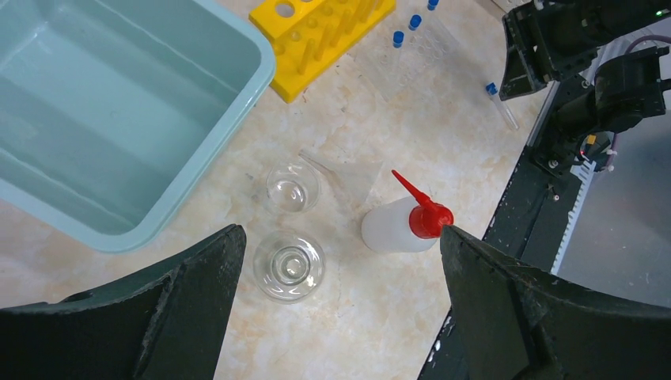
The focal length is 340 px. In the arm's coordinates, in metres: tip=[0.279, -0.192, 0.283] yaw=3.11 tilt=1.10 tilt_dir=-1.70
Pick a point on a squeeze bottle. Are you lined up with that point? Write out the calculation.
Squeeze bottle: pixel (401, 226)
Where the gripper would land, going straight down: (295, 255)
Offset right in the image ~ 0.097 m
Offset up in the image ~ 0.027 m
Image right, in the arm's axes = (cos(yaw), sin(yaw)) = (cos(3.11), sin(3.11)) = (-1.000, 0.032)
Image up, in the arm's axes = (-sin(yaw), cos(yaw)) = (-0.032, -1.000)
Move = offset right * image right + offset up * image up = 0.097 * (-1.000, 0.032) + 0.027 * (-0.032, -1.000) = (-0.098, -0.024) m
New position = tip + move = (0.279, -0.192) + (-0.098, -0.024) = (0.181, -0.216) m
Length of the move = sqrt((-0.098)**2 + (-0.024)**2) = 0.101 m
Lined up (within 0.02 m)? 0.101 >= 0.02, so no
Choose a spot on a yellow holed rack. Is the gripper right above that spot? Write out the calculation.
Yellow holed rack: pixel (313, 29)
Where the gripper would land, going straight down: (295, 255)
Offset right in the image ~ 0.012 m
Offset up in the image ~ 0.298 m
Image right, in the arm's axes = (cos(yaw), sin(yaw)) = (cos(3.11), sin(3.11)) = (-1.000, 0.032)
Image up, in the arm's axes = (-sin(yaw), cos(yaw)) = (-0.032, -1.000)
Move = offset right * image right + offset up * image up = 0.012 * (-1.000, 0.032) + 0.298 * (-0.032, -1.000) = (-0.022, -0.298) m
New position = tip + move = (0.279, -0.192) + (-0.022, -0.298) = (0.257, -0.490) m
Length of the move = sqrt((-0.022)**2 + (-0.298)**2) = 0.299 m
Lined up (within 0.02 m)? 0.299 >= 0.02, so no
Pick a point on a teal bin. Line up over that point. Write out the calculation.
Teal bin: pixel (136, 77)
Where the gripper would land, going straight down: (295, 255)
Offset right in the image ~ -0.194 m
Offset up in the image ~ 0.202 m
Image right, in the arm's axes = (cos(yaw), sin(yaw)) = (cos(3.11), sin(3.11)) = (-1.000, 0.032)
Image up, in the arm's axes = (-sin(yaw), cos(yaw)) = (-0.032, -1.000)
Move = offset right * image right + offset up * image up = -0.194 * (-1.000, 0.032) + 0.202 * (-0.032, -1.000) = (0.188, -0.208) m
New position = tip + move = (0.279, -0.192) + (0.188, -0.208) = (0.467, -0.400) m
Length of the move = sqrt(0.188**2 + (-0.208)**2) = 0.280 m
Lined up before the move (within 0.02 m)? 0.280 >= 0.02, so no
